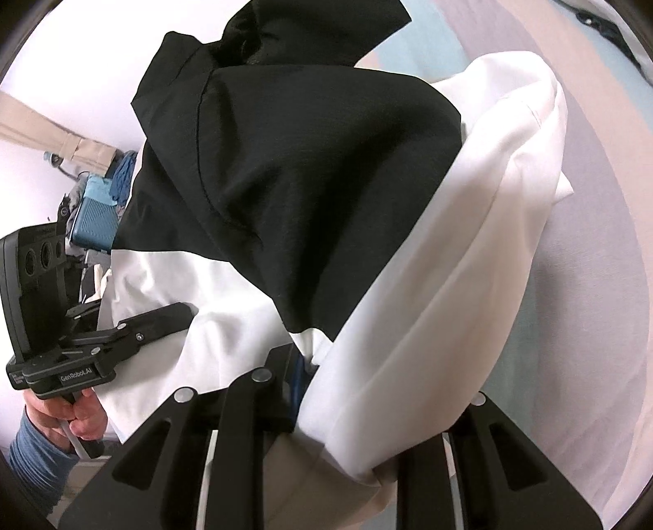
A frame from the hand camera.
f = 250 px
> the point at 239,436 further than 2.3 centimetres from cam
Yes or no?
yes
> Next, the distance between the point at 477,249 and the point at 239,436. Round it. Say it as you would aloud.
eight centimetres
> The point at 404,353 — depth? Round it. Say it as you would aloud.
six centimetres
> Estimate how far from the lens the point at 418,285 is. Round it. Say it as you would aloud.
six centimetres
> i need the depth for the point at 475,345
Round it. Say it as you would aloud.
five centimetres
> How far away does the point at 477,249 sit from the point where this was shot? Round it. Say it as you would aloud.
six centimetres
